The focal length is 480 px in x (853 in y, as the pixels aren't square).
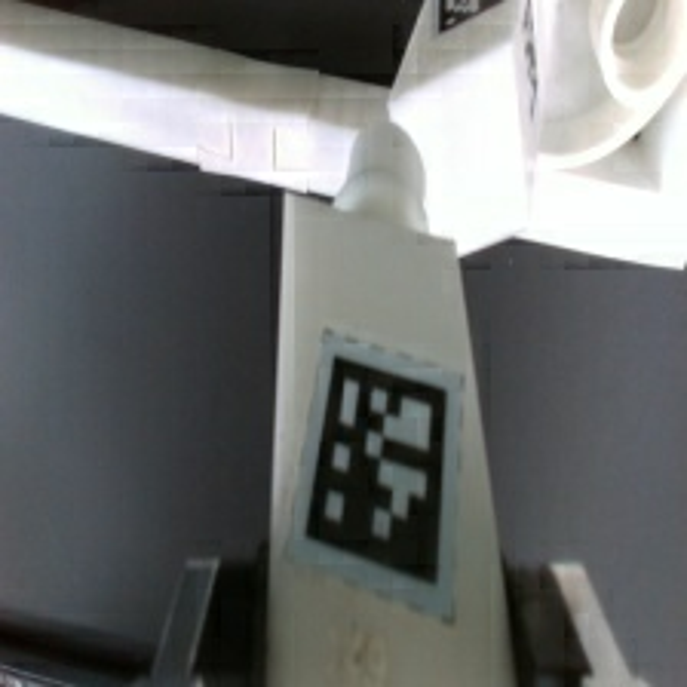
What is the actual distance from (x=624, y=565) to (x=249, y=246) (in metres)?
0.27

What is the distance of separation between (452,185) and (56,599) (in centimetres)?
43.0

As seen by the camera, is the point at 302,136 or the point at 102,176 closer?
the point at 302,136

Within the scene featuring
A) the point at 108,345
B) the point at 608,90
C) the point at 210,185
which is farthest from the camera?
the point at 108,345

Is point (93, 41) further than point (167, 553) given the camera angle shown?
No

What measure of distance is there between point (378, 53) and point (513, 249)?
0.09m

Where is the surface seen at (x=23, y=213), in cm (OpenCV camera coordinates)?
(-19.1, -4.1, 28.4)

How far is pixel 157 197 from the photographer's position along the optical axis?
0.886 feet

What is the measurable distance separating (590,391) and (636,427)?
32 mm

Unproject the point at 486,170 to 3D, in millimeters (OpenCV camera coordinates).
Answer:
(41, -28, 144)

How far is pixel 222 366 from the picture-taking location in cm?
30.8

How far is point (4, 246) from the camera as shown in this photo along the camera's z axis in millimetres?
294

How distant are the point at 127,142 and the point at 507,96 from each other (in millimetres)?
175

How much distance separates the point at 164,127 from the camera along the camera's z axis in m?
0.22

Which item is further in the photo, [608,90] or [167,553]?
[167,553]

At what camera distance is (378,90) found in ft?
0.75

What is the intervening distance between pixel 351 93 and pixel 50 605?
0.39 m

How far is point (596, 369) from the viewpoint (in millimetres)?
275

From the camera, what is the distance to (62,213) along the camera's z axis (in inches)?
11.06

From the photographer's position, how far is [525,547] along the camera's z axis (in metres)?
0.33

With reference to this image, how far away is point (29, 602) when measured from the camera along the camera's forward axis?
0.43m

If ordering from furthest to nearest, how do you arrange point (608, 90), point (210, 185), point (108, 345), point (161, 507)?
1. point (161, 507)
2. point (108, 345)
3. point (210, 185)
4. point (608, 90)

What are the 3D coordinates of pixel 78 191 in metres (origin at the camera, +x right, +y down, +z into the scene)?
(-0.153, -0.046, 0.275)
